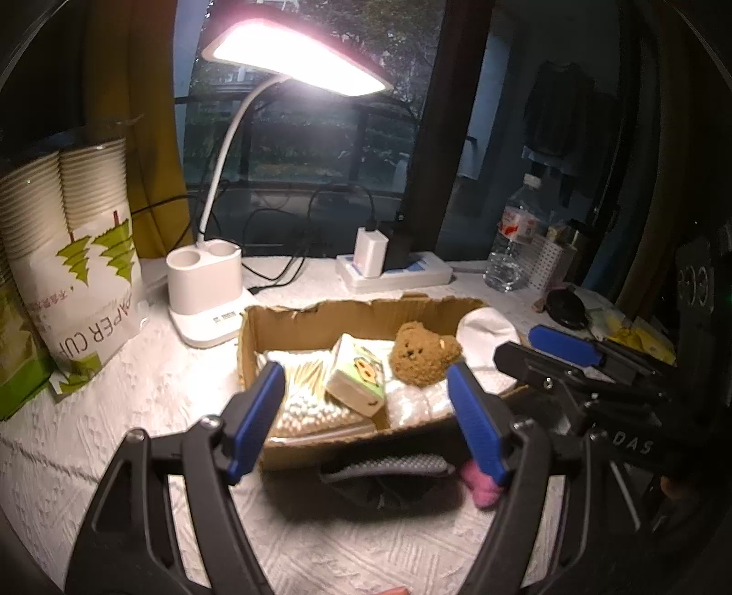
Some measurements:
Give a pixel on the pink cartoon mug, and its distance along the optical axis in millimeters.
Not in frame

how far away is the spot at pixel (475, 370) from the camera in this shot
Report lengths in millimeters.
229

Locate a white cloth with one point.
(487, 338)

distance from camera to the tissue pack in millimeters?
197

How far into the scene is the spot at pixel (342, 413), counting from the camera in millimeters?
197

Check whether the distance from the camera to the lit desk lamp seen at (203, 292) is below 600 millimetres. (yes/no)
Yes

